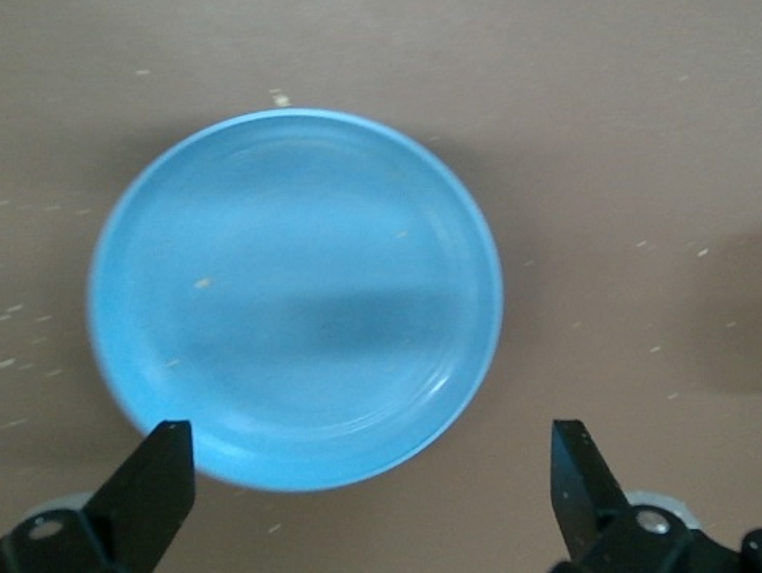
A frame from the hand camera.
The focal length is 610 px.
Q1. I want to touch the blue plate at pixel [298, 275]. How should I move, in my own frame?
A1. Left: 4.9 cm, then up: 1.2 cm, then forward: 15.2 cm.

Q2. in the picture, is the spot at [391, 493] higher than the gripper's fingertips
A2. No.

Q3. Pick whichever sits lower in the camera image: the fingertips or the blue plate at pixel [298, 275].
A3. The fingertips.

